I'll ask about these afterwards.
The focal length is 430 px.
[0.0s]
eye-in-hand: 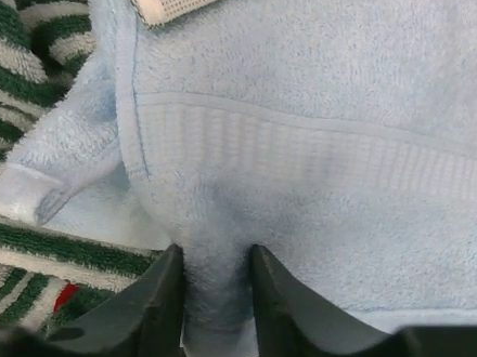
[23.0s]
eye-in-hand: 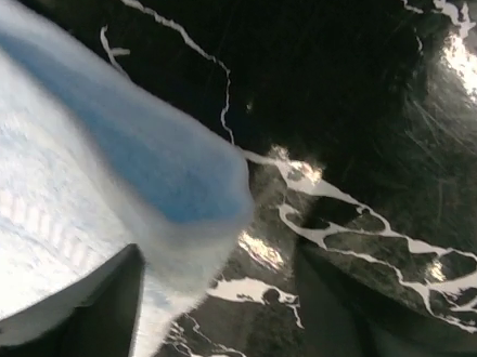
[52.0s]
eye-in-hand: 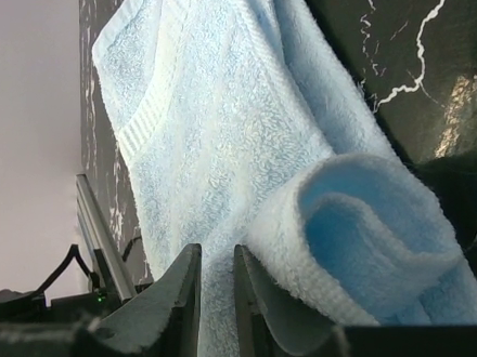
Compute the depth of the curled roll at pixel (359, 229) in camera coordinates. The curled roll at pixel (359, 229) sits about 10.0 centimeters away.
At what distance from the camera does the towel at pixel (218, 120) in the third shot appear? 16.7 centimeters, roughly.
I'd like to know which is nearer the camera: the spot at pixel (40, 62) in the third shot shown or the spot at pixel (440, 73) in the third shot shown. I'd say the spot at pixel (440, 73) in the third shot shown.
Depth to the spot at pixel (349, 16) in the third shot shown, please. It's 12.5 centimeters away.
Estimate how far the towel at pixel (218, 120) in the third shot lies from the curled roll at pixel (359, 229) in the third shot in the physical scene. About 8.3 centimeters apart.
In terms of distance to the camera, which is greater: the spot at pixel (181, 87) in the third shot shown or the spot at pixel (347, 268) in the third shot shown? The spot at pixel (181, 87) in the third shot shown is farther.
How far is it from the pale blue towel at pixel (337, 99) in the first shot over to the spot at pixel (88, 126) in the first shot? Approximately 8.2 centimeters.
